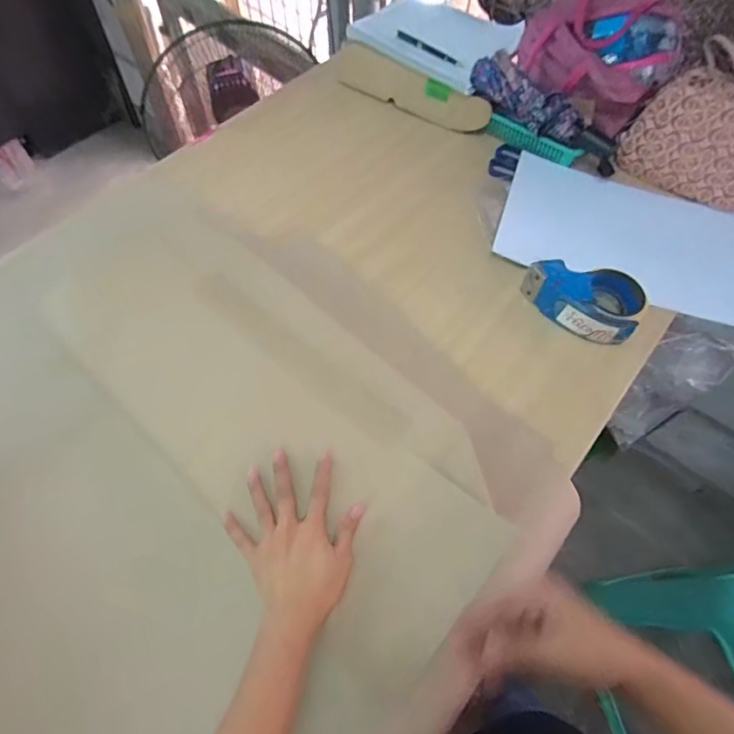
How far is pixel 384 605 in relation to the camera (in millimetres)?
485

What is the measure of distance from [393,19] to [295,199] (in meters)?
0.444

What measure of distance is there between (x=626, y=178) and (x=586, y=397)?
523 mm

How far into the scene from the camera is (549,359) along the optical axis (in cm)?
68.8

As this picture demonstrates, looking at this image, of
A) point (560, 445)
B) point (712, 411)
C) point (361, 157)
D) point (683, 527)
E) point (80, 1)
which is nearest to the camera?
point (560, 445)

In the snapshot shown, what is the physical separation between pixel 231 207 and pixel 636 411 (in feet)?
3.710

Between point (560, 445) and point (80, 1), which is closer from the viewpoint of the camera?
point (560, 445)

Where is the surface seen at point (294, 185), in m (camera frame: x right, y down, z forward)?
(-0.135, -0.337, 0.908)

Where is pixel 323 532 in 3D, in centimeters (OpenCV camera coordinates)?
(-4.2, 16.2, 47.9)

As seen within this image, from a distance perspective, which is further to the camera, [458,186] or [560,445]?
[458,186]

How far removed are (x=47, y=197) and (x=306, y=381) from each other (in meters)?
2.350

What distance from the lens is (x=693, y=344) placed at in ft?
3.570

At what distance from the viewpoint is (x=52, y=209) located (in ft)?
7.307

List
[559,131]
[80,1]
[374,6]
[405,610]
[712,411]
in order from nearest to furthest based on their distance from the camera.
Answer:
[405,610], [559,131], [374,6], [712,411], [80,1]

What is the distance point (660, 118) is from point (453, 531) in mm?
788

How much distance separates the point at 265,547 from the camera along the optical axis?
48.4cm

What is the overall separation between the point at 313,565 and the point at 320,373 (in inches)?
8.66

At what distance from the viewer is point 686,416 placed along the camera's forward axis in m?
1.429

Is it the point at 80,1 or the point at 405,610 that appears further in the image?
the point at 80,1

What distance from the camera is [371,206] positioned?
2.840 feet

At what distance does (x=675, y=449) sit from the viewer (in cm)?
152.3

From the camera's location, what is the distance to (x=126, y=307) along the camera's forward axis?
0.608 metres

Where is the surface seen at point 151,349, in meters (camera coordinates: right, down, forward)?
(-0.257, -0.021, 0.583)
